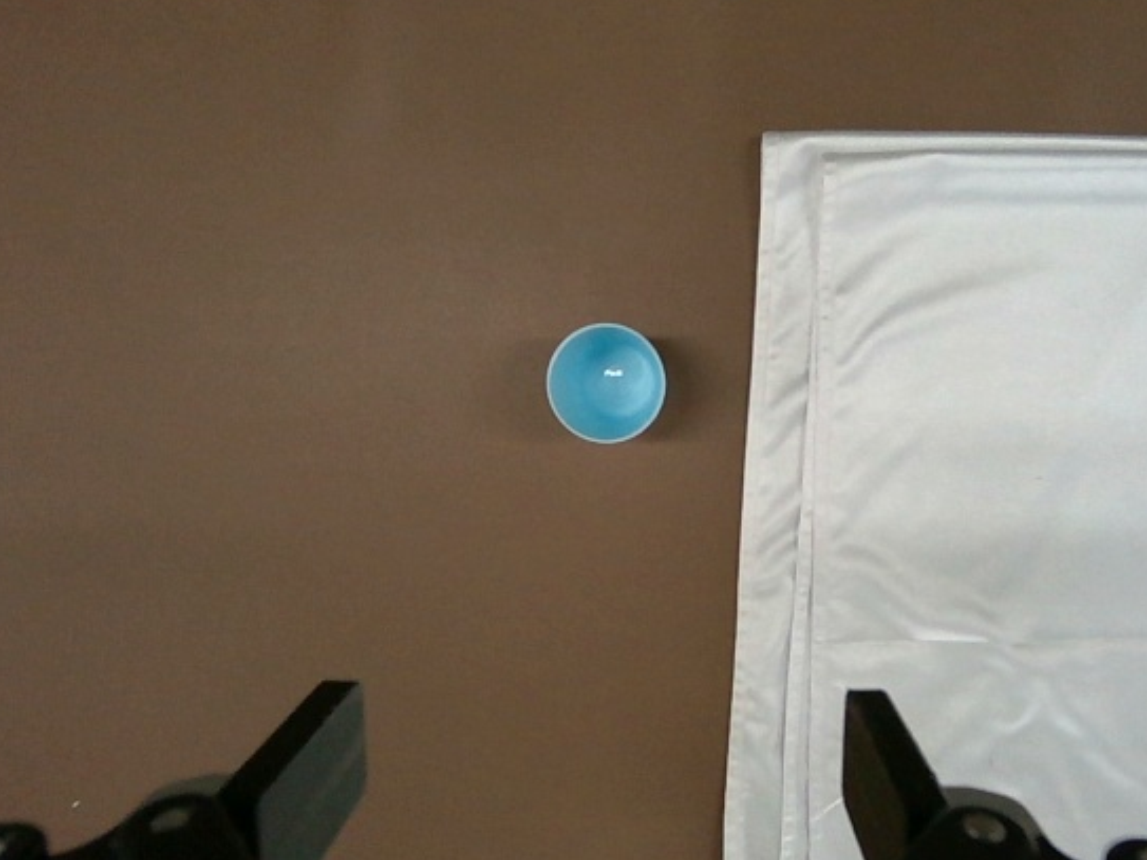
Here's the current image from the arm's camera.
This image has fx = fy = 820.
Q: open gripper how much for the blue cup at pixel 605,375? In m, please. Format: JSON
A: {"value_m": 0.08}
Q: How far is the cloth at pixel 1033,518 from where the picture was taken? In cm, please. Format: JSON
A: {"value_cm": 59}
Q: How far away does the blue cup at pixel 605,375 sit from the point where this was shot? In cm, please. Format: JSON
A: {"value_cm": 60}
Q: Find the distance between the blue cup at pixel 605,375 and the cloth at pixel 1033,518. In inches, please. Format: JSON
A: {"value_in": 13}
